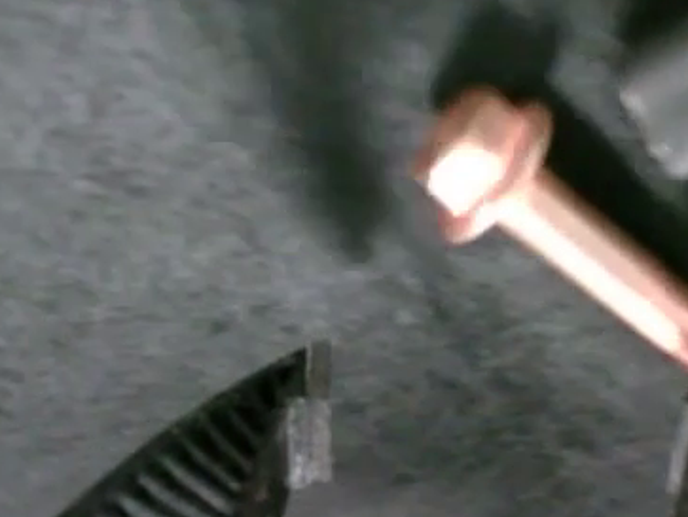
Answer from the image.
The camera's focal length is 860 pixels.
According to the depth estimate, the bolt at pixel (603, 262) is 11.2 centimetres from the camera.
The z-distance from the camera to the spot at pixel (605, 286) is 11.4 centimetres.
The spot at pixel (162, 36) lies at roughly 12.1 centimetres from the camera.
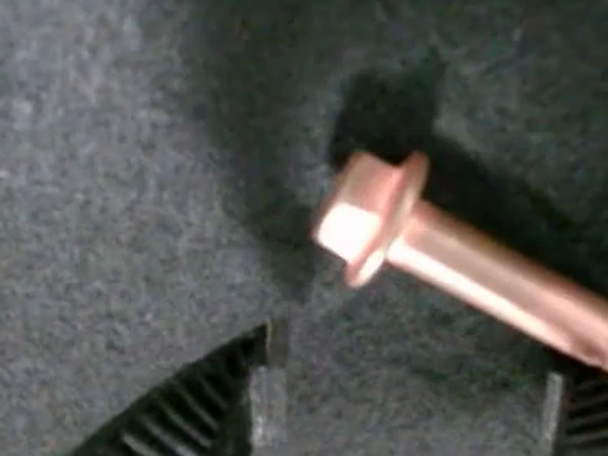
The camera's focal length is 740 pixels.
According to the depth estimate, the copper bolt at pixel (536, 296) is 10.1 centimetres from the camera.
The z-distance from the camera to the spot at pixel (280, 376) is 12.6 centimetres.
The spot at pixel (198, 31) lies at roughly 10.4 centimetres from the camera.
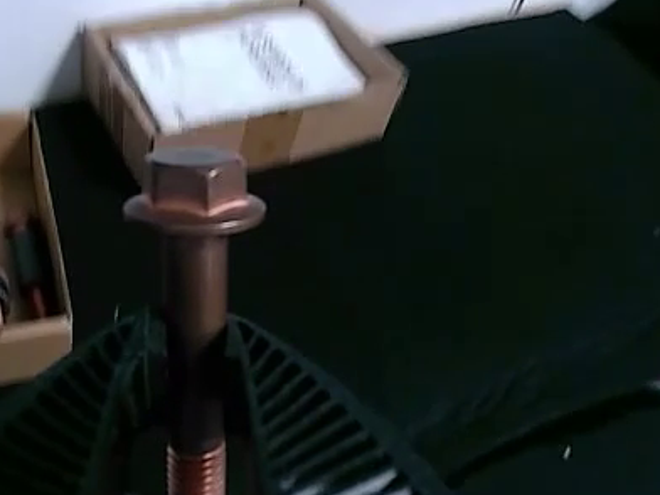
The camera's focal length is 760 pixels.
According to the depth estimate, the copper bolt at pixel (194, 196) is 12.4 centimetres from the camera.
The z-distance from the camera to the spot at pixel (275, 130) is 46.1 centimetres.
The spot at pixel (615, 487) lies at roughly 39.7 centimetres from the camera.
